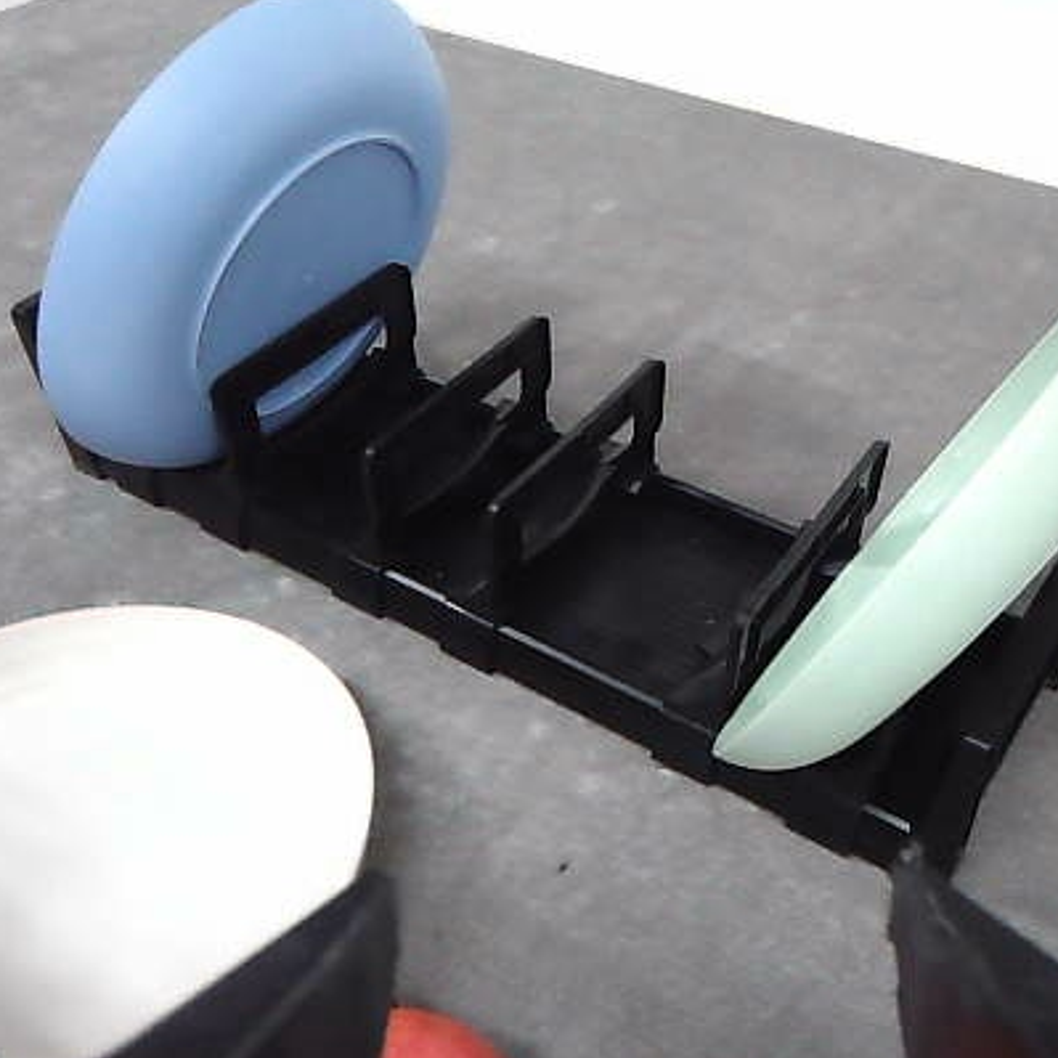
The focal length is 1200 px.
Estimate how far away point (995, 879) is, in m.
0.380
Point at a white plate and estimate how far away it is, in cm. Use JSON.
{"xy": [46, 828], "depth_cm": 38.8}
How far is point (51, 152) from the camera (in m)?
0.718
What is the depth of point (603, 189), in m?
0.694
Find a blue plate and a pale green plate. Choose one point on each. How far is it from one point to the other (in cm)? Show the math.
Blue plate: at (269, 173), depth ~ 37.6 cm
Pale green plate: at (1030, 465), depth ~ 26.0 cm
Offset in the image plane ~ 22.7 cm
Depth offset = 37.6 - 26.0 = 11.6 cm
Total distance = sqrt(offset in the image plane**2 + depth offset**2) = sqrt(22.7**2 + 11.6**2) = 25.5 cm
